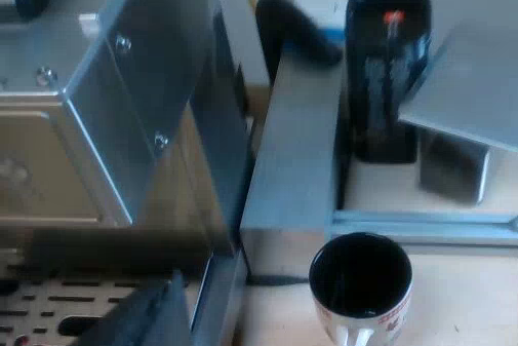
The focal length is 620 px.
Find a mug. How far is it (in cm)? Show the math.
Pixel: (361, 278)
Edges: (321, 323), (410, 296)
Apparent span = sqrt((410 - 321)^2 + (323 - 296)^2) = 93 px
Real span ≈ 7.4 cm
Depth = focal length * real span / apparent span = 620 * 7.4 / 93 = 49.3 cm
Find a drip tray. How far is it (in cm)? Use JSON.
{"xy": [72, 304], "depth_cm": 55.0}
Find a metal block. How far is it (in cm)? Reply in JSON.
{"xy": [297, 146], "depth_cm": 63.1}
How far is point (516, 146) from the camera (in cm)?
55.3
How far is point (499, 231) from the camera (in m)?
0.62
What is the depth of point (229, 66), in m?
0.54
